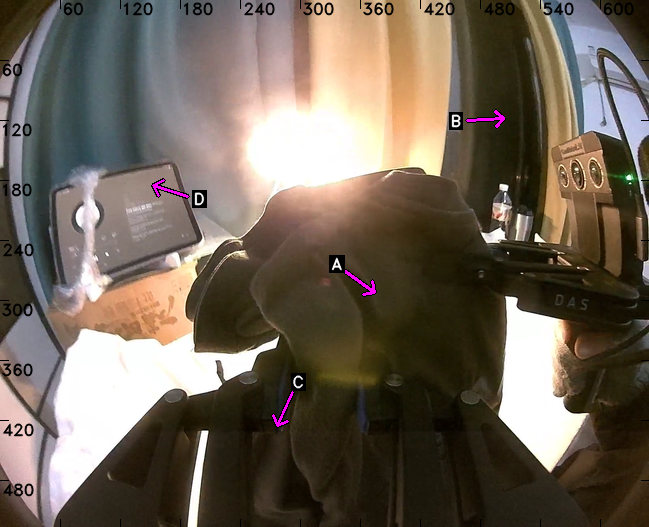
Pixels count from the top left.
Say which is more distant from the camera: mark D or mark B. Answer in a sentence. Mark B is the farther one.
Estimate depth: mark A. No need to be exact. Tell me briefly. About 4 in from the camera.
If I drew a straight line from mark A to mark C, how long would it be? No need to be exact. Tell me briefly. Estimated: 3 in.
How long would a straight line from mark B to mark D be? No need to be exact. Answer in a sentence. The distance is about 54 in.
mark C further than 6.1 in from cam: Nope.
